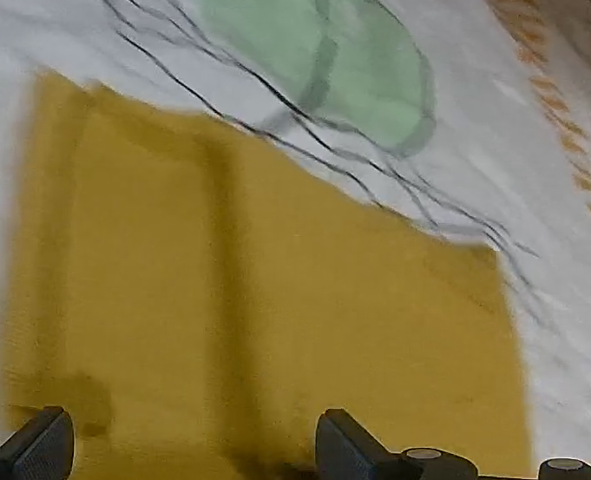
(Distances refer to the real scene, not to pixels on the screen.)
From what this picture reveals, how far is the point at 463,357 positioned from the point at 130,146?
193mm

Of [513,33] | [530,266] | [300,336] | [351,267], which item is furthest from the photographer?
[513,33]

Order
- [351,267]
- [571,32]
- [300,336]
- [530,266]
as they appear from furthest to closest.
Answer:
[571,32], [530,266], [351,267], [300,336]

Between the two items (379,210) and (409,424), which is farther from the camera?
(379,210)

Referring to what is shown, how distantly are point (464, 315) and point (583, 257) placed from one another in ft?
0.837

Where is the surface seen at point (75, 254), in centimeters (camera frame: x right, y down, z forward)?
(-7.2, 0.4, 20.3)

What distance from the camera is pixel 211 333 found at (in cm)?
22.4

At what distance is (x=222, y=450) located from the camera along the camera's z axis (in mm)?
201

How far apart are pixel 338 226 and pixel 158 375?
0.135 meters

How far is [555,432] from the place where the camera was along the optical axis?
13.81 inches

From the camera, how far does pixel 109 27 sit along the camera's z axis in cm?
29.8

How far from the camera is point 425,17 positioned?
23.51 inches

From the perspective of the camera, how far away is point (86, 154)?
228mm

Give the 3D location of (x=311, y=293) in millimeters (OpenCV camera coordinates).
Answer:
(7, 22, 272)

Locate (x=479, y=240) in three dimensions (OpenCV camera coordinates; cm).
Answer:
(11.8, -0.1, 40.3)

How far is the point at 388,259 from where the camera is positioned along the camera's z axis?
322 mm

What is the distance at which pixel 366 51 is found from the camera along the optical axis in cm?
46.5

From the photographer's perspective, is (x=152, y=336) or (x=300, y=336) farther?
(x=300, y=336)

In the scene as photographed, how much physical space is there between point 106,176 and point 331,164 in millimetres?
147

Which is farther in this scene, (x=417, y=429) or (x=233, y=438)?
(x=417, y=429)

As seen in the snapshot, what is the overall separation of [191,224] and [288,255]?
0.048 m

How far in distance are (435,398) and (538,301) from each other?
0.556 ft

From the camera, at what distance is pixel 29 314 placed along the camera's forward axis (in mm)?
181
